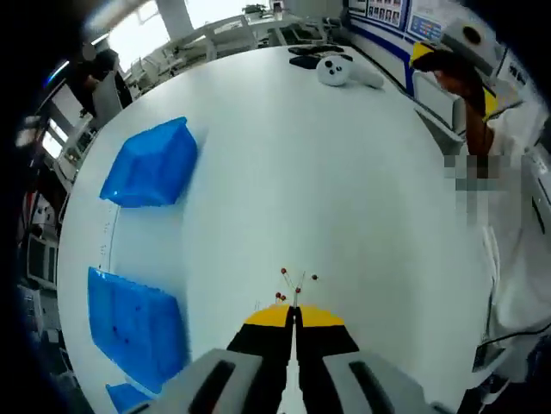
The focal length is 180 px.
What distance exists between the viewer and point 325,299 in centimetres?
15.9

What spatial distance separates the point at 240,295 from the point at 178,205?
143mm

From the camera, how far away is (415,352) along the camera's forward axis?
0.408 ft

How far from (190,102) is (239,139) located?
227 millimetres

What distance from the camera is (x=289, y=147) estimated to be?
22.0cm

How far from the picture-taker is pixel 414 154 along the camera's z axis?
0.204m

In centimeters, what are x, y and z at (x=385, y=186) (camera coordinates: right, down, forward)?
(11.6, -4.2, 19.1)

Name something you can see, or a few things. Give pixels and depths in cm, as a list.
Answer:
- bare white table [327, 172]: 20.3 cm
- resistors [298, 290]: 16.4 cm
- white controller [344, 71]: 23.5 cm

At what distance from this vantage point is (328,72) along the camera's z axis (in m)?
0.244

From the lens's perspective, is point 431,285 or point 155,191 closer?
point 431,285

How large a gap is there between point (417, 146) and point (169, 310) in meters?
0.400

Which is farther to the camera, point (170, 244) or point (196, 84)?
point (196, 84)

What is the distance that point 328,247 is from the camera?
17.5 centimetres

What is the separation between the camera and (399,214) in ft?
0.587

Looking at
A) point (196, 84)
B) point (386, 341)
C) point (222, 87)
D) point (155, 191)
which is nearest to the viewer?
point (386, 341)

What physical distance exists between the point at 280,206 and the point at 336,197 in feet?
0.203

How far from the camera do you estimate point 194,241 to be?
0.191m

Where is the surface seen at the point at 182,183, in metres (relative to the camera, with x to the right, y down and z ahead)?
(-0.148, -0.054, 0.221)
